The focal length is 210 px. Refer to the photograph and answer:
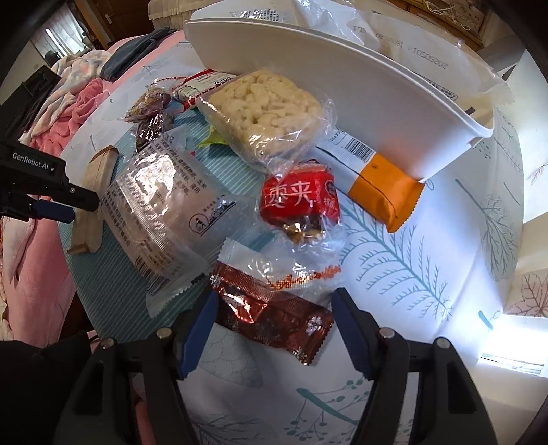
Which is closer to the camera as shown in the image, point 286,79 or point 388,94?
point 388,94

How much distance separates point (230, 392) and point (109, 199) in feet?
0.540

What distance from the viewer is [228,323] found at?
0.116 m

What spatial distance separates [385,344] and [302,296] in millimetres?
56

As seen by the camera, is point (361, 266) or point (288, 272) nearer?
point (288, 272)

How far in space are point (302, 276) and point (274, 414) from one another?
111 millimetres

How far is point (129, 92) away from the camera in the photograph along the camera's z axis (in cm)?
22.1

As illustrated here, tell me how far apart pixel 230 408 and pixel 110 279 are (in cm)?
15.4

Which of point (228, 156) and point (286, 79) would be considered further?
point (228, 156)

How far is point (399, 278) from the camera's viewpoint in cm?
12.9

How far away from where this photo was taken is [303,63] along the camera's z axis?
0.110m

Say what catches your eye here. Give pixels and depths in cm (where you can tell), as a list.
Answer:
- rice cake (267, 106): 11.3 cm
- tan packet (99, 168)
- orange packet (387, 195): 12.3 cm
- red date snack (298, 199): 10.6 cm
- dark red foil packet (271, 315): 11.4 cm
- white tub (343, 86): 10.6 cm

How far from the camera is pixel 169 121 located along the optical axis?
0.167 m

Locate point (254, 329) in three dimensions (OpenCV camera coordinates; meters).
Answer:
(-0.012, 0.055, 0.115)

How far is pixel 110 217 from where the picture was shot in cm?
11.2

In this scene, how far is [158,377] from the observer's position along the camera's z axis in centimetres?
4.9

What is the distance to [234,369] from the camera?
0.124 meters

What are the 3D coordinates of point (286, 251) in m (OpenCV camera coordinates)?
(0.006, 0.008, 0.113)
